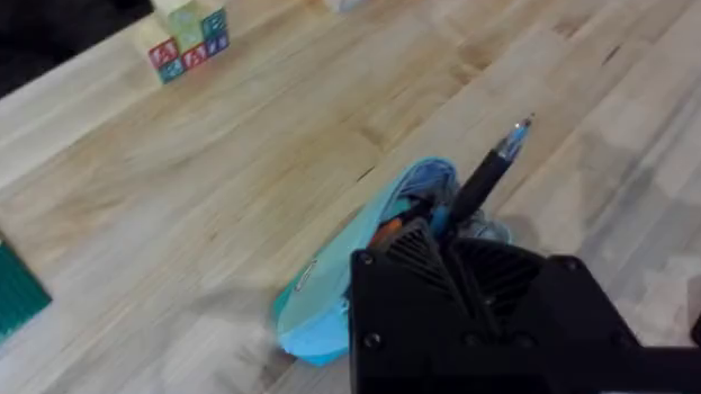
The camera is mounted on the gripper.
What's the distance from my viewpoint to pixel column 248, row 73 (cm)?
I'd estimate 48.7 cm.
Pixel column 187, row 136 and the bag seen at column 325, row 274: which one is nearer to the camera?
The bag seen at column 325, row 274, by the look of it.
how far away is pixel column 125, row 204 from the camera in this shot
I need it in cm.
I'd estimate 41.8 cm.
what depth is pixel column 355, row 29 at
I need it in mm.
Maybe 530 mm.
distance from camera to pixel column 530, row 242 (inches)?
Pixel column 530, row 242 sits about 18.4 in away.
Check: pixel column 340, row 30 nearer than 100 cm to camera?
yes
